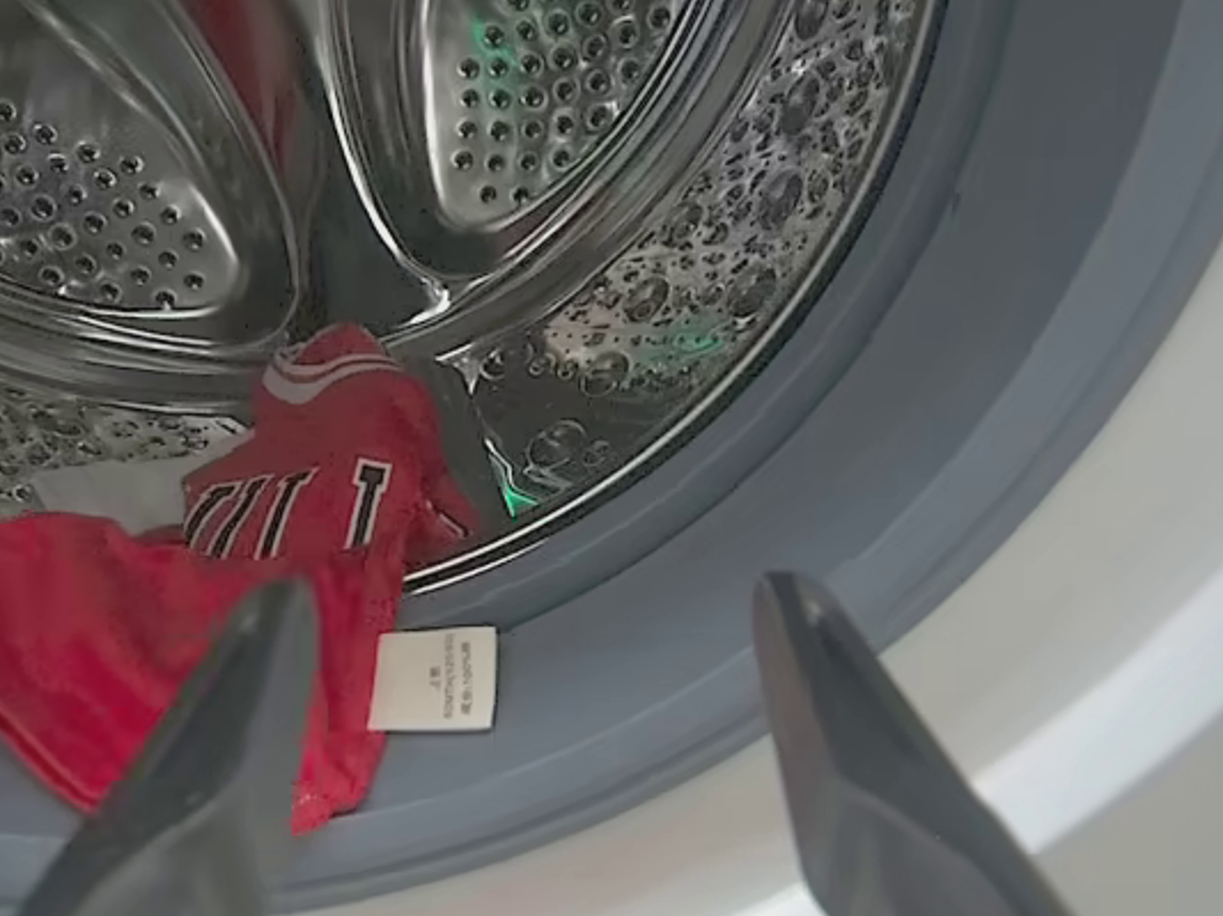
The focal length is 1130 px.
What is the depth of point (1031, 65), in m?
0.18
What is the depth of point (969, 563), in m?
0.22
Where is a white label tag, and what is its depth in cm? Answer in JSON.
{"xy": [434, 664], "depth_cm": 25.4}
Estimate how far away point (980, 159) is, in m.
0.20
